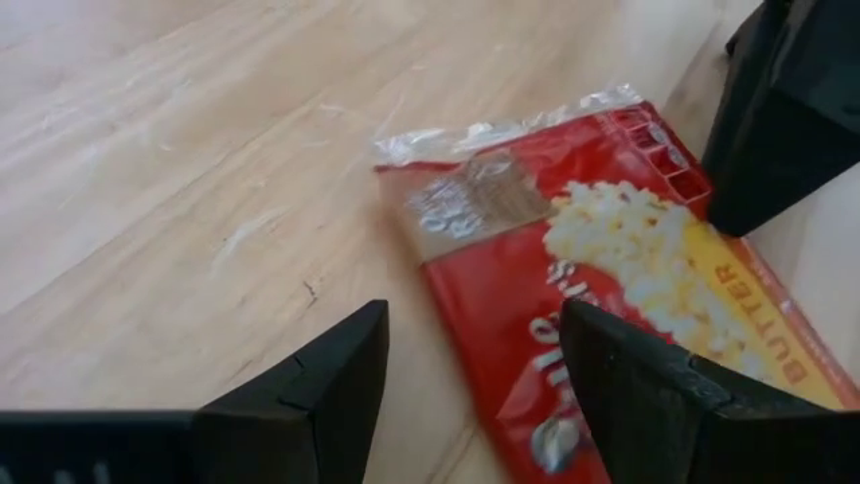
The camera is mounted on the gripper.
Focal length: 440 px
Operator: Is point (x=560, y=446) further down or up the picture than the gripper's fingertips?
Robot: down
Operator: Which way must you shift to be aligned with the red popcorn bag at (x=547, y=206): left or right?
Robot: right
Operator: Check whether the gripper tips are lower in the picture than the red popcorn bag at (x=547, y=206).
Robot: yes
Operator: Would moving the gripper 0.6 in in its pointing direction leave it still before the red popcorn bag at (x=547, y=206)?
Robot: yes
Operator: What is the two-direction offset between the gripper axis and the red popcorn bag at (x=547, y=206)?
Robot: right 0.9 in, then up 0.9 in
